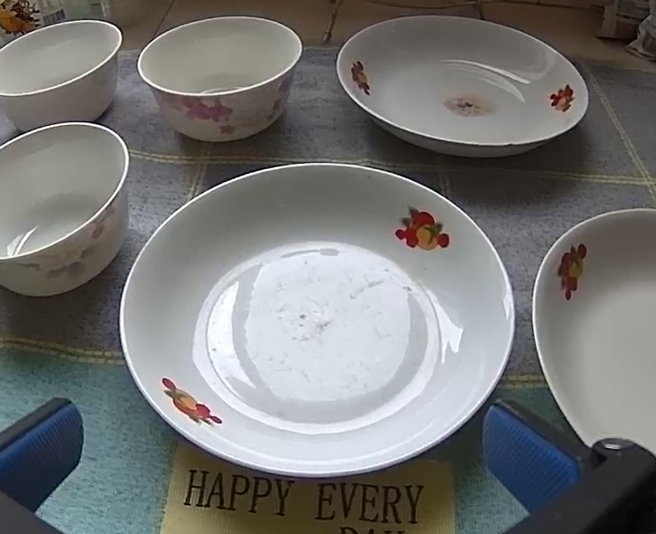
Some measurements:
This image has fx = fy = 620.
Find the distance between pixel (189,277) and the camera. I'd estimate 302 mm.
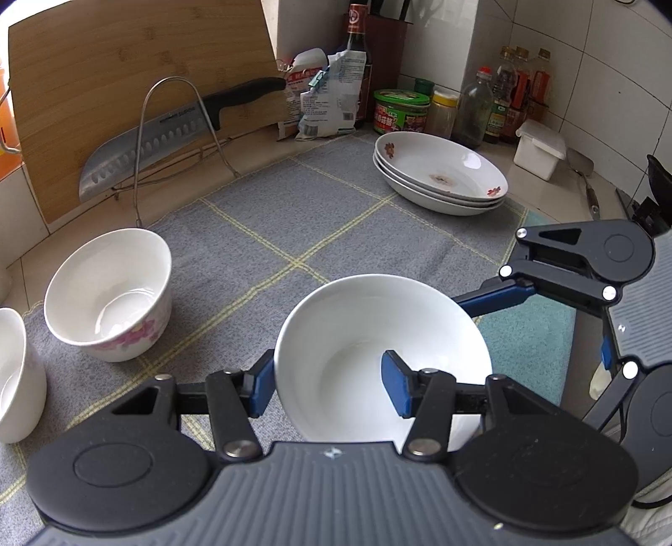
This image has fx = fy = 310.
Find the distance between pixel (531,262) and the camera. I'd estimate 137 mm.
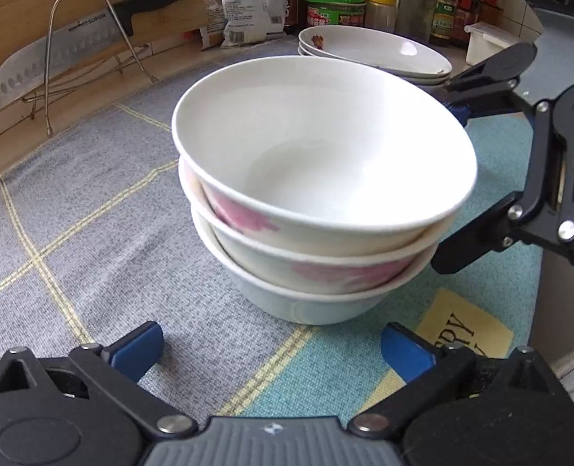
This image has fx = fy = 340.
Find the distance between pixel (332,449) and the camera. I'd estimate 48 mm.
